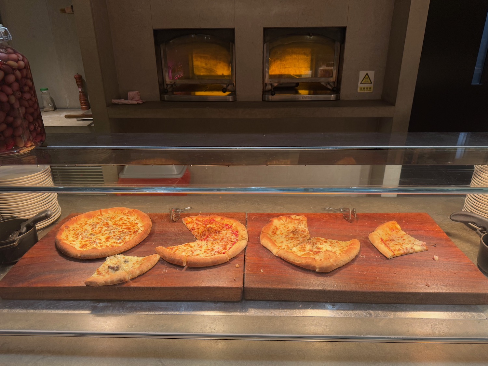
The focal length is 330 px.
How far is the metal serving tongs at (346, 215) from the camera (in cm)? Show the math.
Opposite edges: (324, 209), (356, 212)
Physical span ≈ 15.1 cm
Span in pixels = √((356 − 324)² + (212 − 209)²) = 32 px
Distance = focal length × physical span / span in pixels = 330 × 15.1 / 32 = 155.7 cm
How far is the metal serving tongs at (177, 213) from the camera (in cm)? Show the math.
Opposite edges: (169, 209), (191, 208)
Physical span ≈ 10.2 cm
Span in pixels = √((191 − 169)² + (209 − 208)²) = 22 px
Distance = focal length × physical span / span in pixels = 330 × 10.2 / 22 = 153.0 cm
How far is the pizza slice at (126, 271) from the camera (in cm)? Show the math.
Opposite edges: (86, 279), (155, 264)
Physical span ≈ 26.7 cm
Span in pixels = √((155 − 86)² + (279 − 264)²) = 71 px
Distance = focal length × physical span / span in pixels = 330 × 26.7 / 71 = 124.1 cm
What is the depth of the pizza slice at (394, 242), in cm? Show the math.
Opposite edges: (368, 236), (427, 249)
Physical span ≈ 25.3 cm
Span in pixels = √((427 − 368)² + (249 − 236)²) = 60 px
Distance = focal length × physical span / span in pixels = 330 × 25.3 / 60 = 139.2 cm
